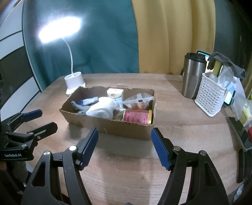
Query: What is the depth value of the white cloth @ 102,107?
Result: Close to 200 millimetres.
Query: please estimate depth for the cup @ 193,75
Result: Its depth is about 264 millimetres.
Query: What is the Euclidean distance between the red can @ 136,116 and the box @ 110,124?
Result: Approximately 58 millimetres.
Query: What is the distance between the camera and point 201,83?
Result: About 242 millimetres from the camera.
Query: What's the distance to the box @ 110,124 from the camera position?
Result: The camera is 204 millimetres from the box @ 110,124.
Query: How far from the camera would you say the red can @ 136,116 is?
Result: 208 millimetres.
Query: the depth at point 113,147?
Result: About 217 millimetres.
